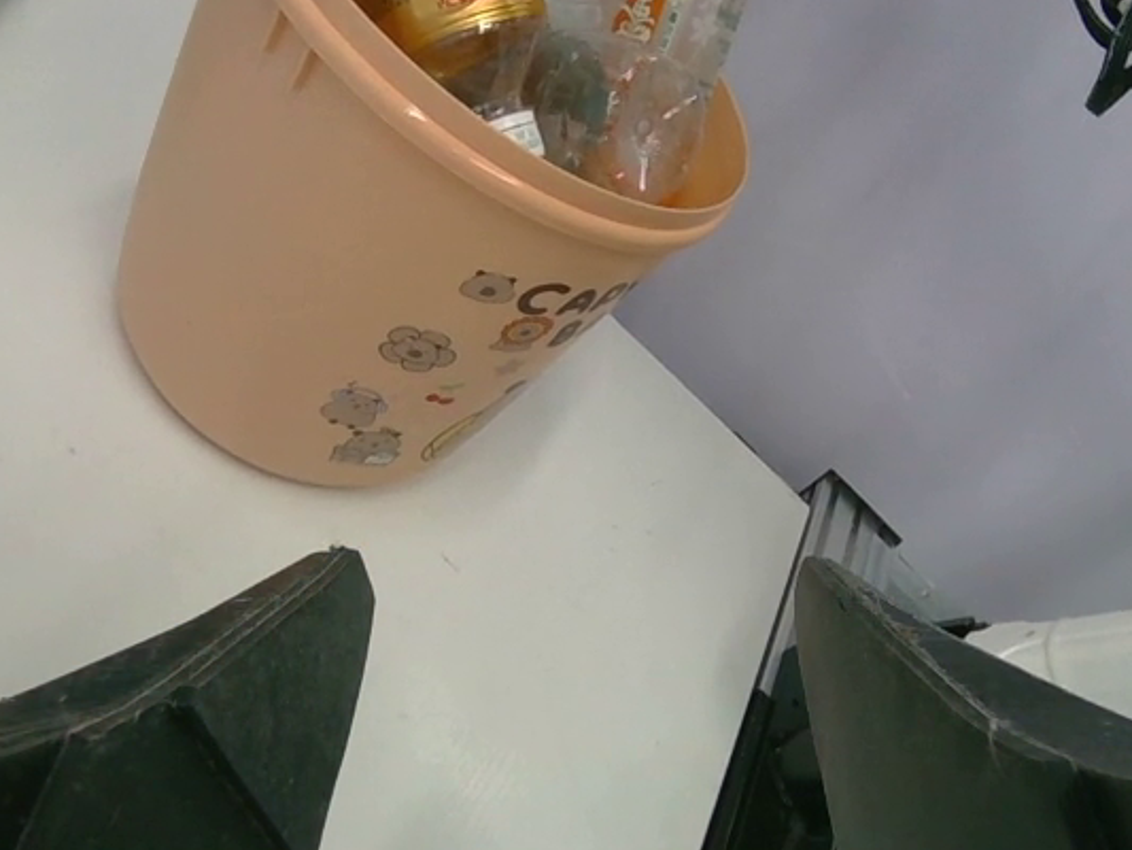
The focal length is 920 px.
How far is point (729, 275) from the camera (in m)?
0.763
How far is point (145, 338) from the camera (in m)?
0.437
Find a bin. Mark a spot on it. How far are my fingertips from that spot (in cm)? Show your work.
Where the fingertips would meet: at (577, 570), depth: about 14.9 cm
Bin: at (372, 264), depth: about 35.4 cm
Ahead = object depth - fingertip depth = 35.4 - 14.9 = 20.5 cm
Right of the fingertips: about -8.6 cm
Down from the fingertips: about -9.5 cm
Distance = sqrt(ahead^2 + right^2 + down^2) = sqrt(20.5^2 + (-8.6)^2 + (-9.5)^2) = 24.2 cm
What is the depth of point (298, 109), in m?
0.323
